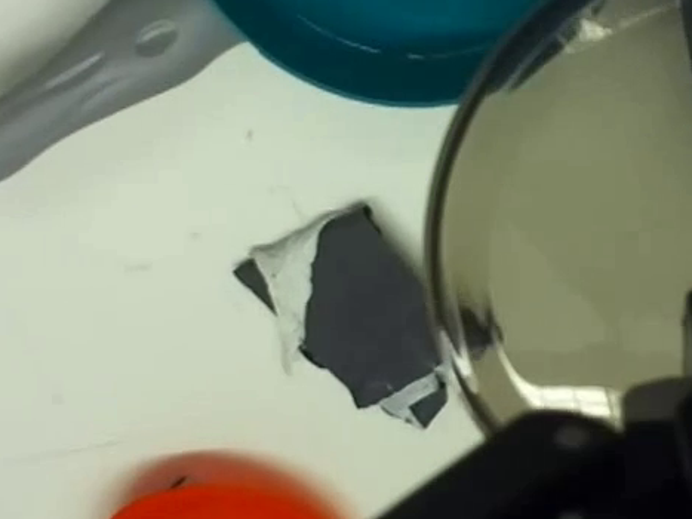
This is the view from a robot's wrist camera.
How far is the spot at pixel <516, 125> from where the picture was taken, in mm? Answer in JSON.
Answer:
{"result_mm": 174}
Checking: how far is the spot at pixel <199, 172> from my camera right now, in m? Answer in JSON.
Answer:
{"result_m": 0.345}
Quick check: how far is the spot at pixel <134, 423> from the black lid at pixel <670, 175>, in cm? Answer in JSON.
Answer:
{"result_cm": 27.5}
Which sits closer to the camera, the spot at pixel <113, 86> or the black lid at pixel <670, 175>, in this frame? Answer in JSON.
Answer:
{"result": "black lid at pixel <670, 175>"}
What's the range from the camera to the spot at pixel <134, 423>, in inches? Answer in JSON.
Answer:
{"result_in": 15.9}
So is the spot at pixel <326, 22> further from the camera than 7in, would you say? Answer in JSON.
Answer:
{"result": true}
